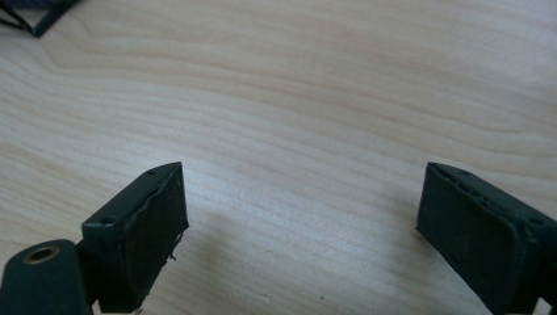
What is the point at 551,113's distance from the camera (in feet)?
0.39

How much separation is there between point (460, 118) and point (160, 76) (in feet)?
0.47

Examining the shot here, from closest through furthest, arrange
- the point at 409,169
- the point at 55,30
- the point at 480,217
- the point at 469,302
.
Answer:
1. the point at 480,217
2. the point at 469,302
3. the point at 409,169
4. the point at 55,30

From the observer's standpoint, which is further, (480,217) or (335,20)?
(335,20)

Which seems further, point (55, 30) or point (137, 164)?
point (55, 30)

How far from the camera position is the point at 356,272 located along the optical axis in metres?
0.10

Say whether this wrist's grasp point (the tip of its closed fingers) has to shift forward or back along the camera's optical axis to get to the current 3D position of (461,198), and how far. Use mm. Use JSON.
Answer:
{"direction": "back", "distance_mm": 42}

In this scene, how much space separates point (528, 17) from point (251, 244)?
0.17 meters

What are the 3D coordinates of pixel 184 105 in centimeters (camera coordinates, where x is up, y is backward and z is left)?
(2.5, -13.6, 4.5)

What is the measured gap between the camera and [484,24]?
14.3 centimetres

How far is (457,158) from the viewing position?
0.11m

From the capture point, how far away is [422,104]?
126 mm

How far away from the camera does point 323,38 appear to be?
147 millimetres

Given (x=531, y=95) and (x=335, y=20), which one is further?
(x=335, y=20)

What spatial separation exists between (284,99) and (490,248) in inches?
3.75

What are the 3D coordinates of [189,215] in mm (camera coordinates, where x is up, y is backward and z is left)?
(-23, -113, 35)

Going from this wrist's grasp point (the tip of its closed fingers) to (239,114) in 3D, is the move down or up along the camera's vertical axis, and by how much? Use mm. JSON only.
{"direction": "up", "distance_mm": 26}

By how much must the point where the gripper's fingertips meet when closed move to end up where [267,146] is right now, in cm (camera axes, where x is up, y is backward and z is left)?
(1.1, -1.1, 1.3)

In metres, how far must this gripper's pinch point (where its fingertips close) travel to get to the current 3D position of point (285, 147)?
0.01

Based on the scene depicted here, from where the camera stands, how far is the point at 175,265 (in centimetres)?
10.6

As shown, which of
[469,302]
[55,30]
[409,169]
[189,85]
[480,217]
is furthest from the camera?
[55,30]

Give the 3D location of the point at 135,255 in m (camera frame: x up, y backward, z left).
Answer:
(-0.022, -0.063, 0.032)

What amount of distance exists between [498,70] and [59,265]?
6.81 inches

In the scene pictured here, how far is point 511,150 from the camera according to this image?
11.3 cm

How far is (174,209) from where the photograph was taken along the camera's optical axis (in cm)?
8.2

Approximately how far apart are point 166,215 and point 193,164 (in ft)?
0.15
